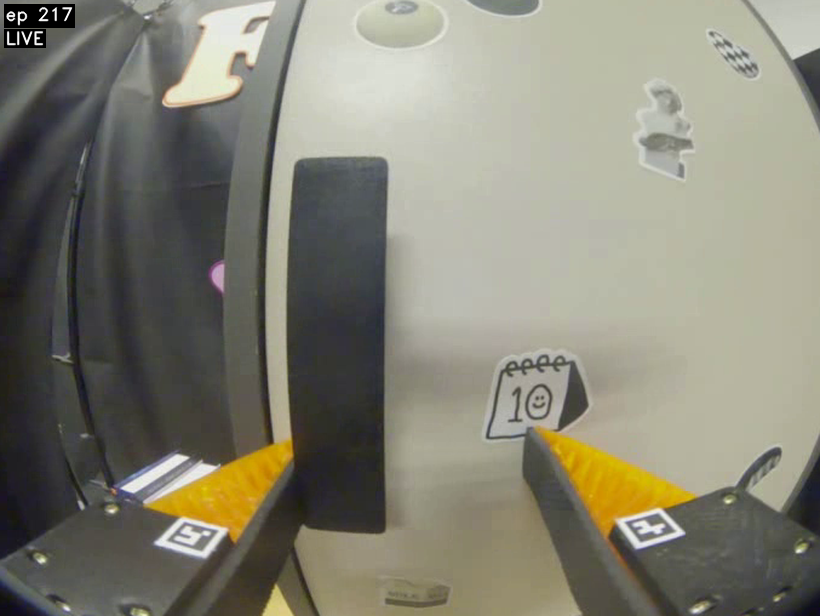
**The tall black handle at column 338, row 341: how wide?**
~2.9 centimeters

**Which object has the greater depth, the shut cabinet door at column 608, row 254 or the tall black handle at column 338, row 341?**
The shut cabinet door

